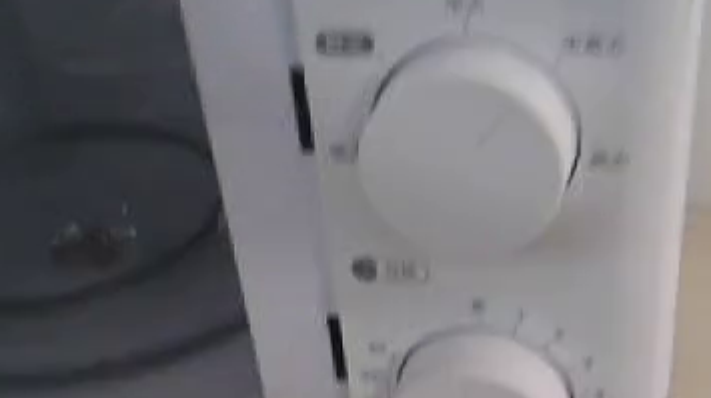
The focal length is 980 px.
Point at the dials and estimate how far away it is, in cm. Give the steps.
Position in the image: (469, 147)
Opposite edges: (386, 87), (552, 219)
Size in the image = √((552 − 386)² + (219 − 87)²) = 212 px
Real size ≈ 4.3 cm
Distance = focal length × real size / size in the image = 980 × 4.3 / 212 = 19.9 cm
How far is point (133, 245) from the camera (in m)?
0.48
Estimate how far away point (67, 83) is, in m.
0.63
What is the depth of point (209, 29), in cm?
24.6
